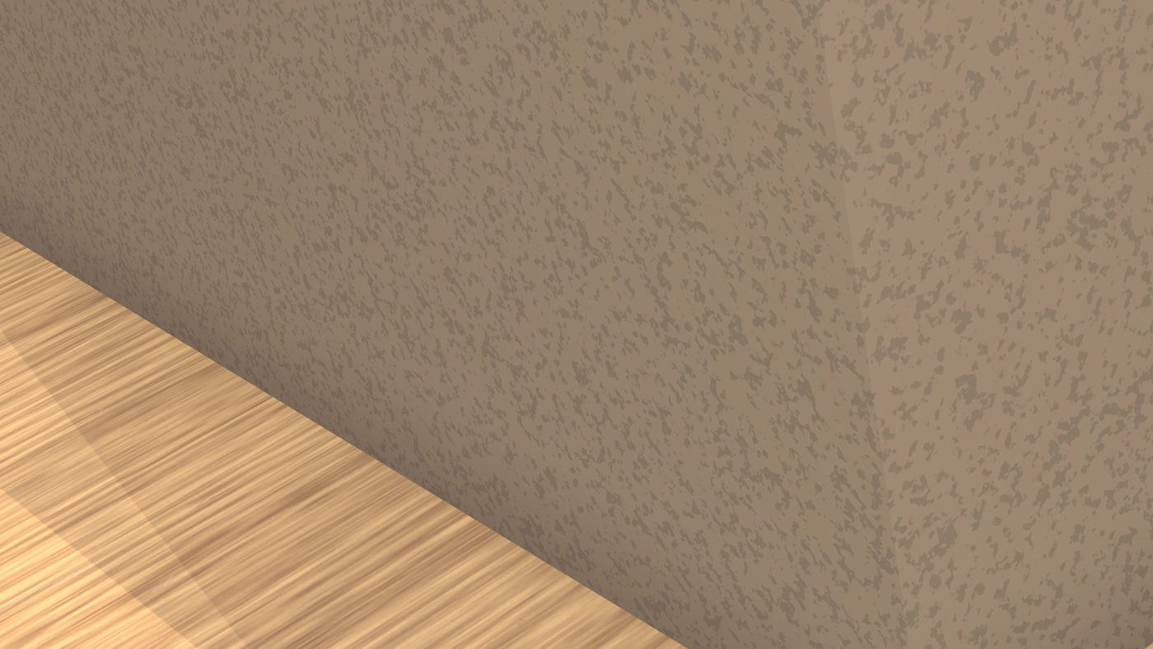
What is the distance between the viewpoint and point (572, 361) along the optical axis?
522 millimetres

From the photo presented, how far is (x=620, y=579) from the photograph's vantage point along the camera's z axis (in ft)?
1.795

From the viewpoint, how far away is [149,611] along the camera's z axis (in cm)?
59.3

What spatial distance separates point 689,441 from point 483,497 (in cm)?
10.8

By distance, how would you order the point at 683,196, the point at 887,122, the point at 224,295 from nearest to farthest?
the point at 887,122 < the point at 683,196 < the point at 224,295

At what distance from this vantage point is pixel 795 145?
1.377 feet

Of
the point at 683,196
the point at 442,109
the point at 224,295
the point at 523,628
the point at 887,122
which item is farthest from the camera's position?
the point at 224,295

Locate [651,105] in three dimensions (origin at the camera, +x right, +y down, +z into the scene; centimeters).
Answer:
(1.4, -4.2, 45.3)

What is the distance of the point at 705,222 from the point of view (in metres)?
0.454

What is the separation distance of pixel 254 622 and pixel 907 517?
19.7cm

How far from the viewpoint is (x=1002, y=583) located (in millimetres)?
470

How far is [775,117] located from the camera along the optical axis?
421 millimetres

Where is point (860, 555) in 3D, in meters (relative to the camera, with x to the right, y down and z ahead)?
(0.055, 0.045, 0.459)

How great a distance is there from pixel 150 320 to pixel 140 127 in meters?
0.083

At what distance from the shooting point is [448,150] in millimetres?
528

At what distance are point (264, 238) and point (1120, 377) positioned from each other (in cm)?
25.3

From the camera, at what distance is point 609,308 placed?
0.499 metres

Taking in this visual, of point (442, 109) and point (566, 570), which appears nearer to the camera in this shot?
point (442, 109)

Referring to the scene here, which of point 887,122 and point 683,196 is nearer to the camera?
point 887,122

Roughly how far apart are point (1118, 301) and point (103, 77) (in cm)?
33.2

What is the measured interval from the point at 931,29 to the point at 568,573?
0.655 feet

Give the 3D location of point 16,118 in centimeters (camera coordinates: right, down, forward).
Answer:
(-18.0, -6.6, 76.2)
